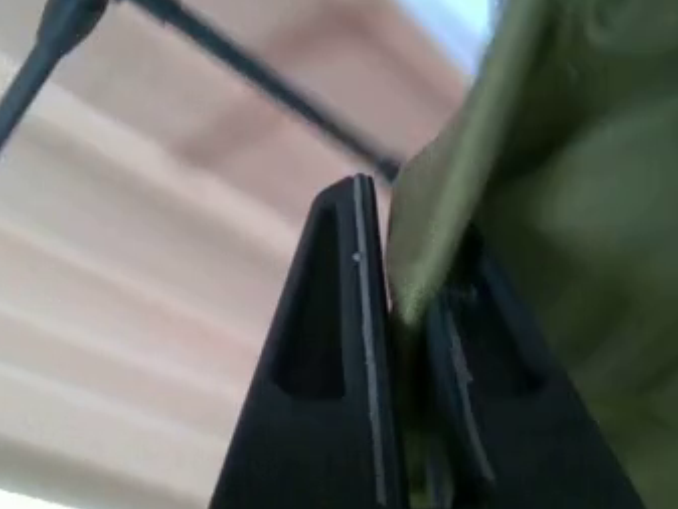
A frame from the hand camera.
Prompt: Can you see whether point x=43, y=433 or point x=300, y=47 is farther from the camera?
Response: point x=43, y=433

Prompt: Tell me if point x=105, y=421 is beyond 60 centimetres from the camera. (yes/no)
Response: Yes.

Prompt: How much extra distance from the camera does point x=155, y=278 have compared with point x=262, y=81 (centimeters)?
Response: 52.3

Prompt: From where the camera sits, does point x=196, y=387 lie nearer than point x=13, y=270? (yes/no)
Response: No.

Prompt: Point x=105, y=421 from point x=155, y=278, distance (centimeters)?
Response: 40.4

Prompt: Say how far point x=196, y=387 is from point x=262, y=81. (in centimeters)
Response: 84.8

